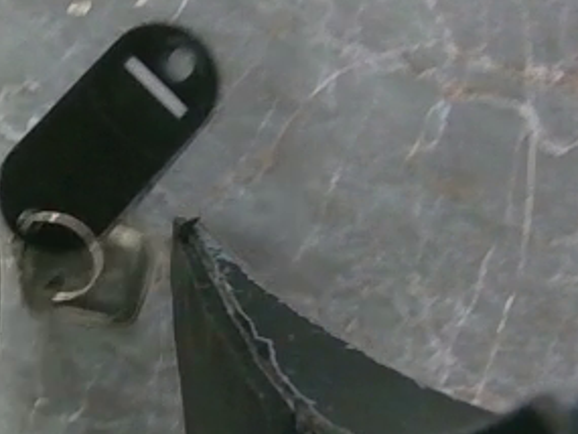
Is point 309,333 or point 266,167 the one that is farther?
point 266,167

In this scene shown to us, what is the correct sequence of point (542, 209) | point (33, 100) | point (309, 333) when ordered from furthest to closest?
point (542, 209) > point (33, 100) > point (309, 333)

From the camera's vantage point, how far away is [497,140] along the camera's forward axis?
0.173 metres

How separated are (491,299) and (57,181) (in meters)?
0.083

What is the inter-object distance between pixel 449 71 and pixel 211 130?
0.045 metres

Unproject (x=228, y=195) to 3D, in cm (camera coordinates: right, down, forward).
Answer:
(-1.2, -0.4, 16.4)

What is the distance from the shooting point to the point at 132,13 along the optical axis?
0.158 meters

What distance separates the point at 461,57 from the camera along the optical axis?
0.560 feet

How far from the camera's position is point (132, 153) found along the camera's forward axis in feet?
0.517

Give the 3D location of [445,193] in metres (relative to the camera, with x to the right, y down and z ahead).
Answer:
(0.028, -0.005, 0.172)

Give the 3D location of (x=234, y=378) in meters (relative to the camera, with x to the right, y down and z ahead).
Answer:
(-0.006, 0.015, 0.085)

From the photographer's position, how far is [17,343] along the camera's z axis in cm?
15.9

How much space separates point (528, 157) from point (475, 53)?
2.1 centimetres

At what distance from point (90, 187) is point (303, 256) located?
41 mm

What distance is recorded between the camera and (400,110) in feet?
0.555

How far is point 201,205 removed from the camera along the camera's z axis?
0.537ft

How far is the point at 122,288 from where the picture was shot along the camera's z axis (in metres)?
0.162

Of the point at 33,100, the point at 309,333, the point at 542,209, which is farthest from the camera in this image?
the point at 542,209

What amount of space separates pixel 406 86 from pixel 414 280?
0.036m

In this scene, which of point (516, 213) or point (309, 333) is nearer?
point (309, 333)

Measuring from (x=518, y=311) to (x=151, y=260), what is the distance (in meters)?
0.068

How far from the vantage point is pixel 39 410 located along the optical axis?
6.34 inches

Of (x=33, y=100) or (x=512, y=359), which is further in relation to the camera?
(x=512, y=359)
